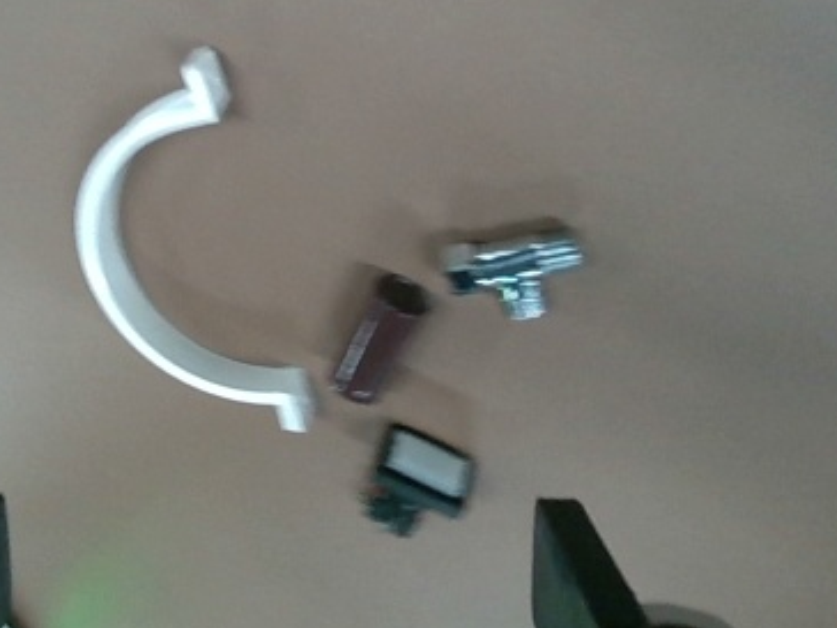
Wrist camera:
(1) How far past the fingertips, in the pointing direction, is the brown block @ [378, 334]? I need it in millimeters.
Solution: 260 millimetres
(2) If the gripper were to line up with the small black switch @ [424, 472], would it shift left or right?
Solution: right
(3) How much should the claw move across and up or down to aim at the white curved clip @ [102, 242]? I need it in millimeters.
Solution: 103 millimetres left / 21 millimetres up
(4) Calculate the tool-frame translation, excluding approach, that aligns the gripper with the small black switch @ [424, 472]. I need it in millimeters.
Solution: 60 millimetres right / 97 millimetres down
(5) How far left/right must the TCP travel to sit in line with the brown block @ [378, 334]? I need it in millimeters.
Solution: 34 millimetres right
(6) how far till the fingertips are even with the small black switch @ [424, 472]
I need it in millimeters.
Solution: 283 millimetres
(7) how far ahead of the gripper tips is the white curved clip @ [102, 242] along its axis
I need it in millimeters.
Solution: 287 millimetres
